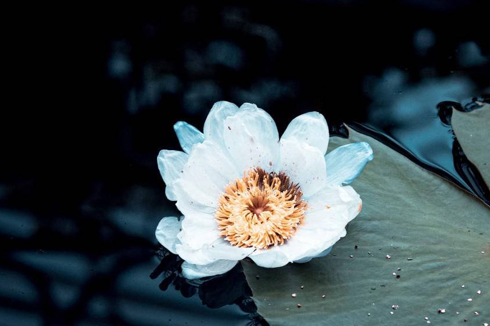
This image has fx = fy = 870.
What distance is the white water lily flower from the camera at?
The white water lily flower sits about 45.7 centimetres away.

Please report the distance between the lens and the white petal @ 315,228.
It's about 44.5 centimetres away.

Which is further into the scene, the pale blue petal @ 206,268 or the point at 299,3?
the point at 299,3

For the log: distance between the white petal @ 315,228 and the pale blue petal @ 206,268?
~5.9 centimetres

